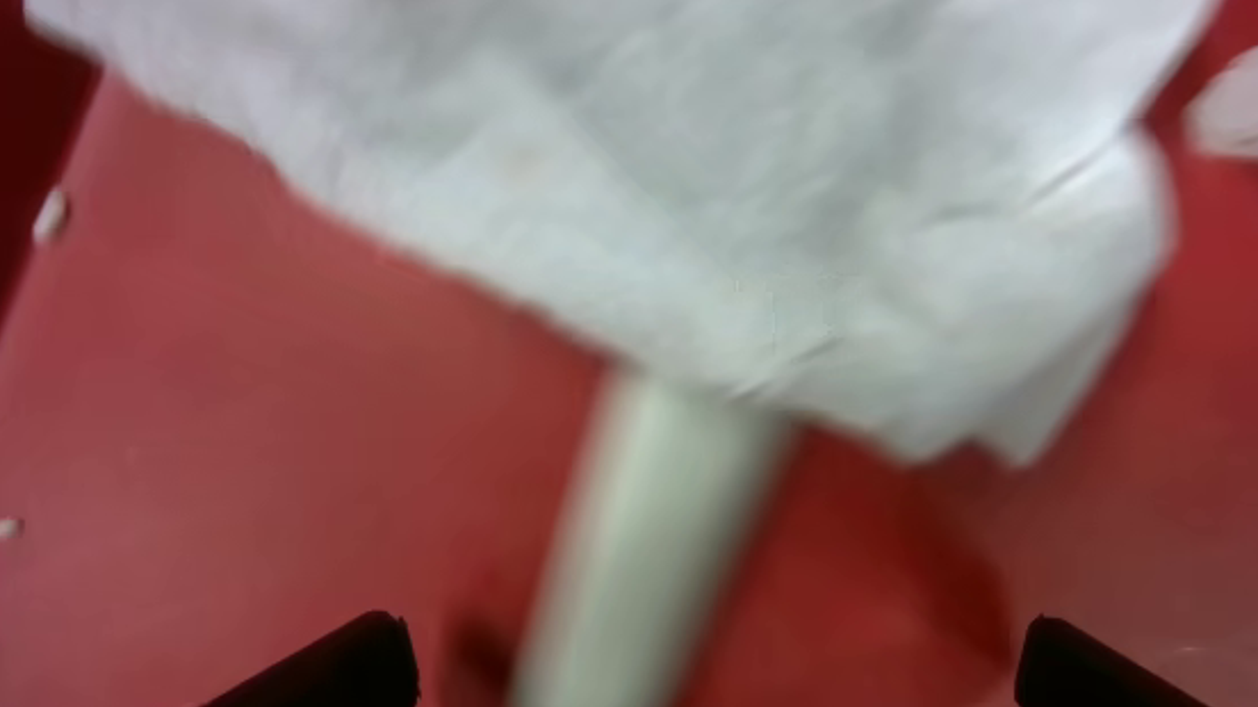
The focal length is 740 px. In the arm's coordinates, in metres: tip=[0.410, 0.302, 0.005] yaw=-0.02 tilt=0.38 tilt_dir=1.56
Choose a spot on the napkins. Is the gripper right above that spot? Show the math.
Napkins: at (671, 179)
Spot straight below the gripper: (710, 621)
Offset right in the picture ~ -0.004 m
Offset up in the picture ~ 0.054 m
Picture right, in the arm's axes = (cos(yaw), sin(yaw)) = (cos(-0.02), sin(-0.02)) = (1.000, -0.020)
Picture up, in the arm's axes = (-sin(yaw), cos(yaw)) = (0.020, 1.000)
Move = offset right * picture right + offset up * picture up = -0.004 * (1.000, -0.020) + 0.054 * (0.020, 1.000) = (-0.003, 0.054) m
New position = tip + move = (0.410, 0.302) + (-0.003, 0.054) = (0.407, 0.356) m
Length of the move = sqrt((-0.003)**2 + 0.054**2) = 0.054 m
Lined up (within 0.02 m)? 0.054 >= 0.02, so no
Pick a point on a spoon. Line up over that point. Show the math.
Spoon: at (639, 569)
Spot straight below the gripper: (710, 621)
Offset right in the picture ~ -0.010 m
Offset up in the picture ~ 0.009 m
Picture right, in the arm's axes = (cos(yaw), sin(yaw)) = (cos(-0.02), sin(-0.02)) = (1.000, -0.020)
Picture up, in the arm's axes = (-sin(yaw), cos(yaw)) = (0.020, 1.000)
Move = offset right * picture right + offset up * picture up = -0.010 * (1.000, -0.020) + 0.009 * (0.020, 1.000) = (-0.010, 0.009) m
New position = tip + move = (0.410, 0.302) + (-0.010, 0.009) = (0.400, 0.311) m
Length of the move = sqrt((-0.010)**2 + 0.009**2) = 0.013 m
Already lined up (within 0.02 m)? 0.013 < 0.02, so yes
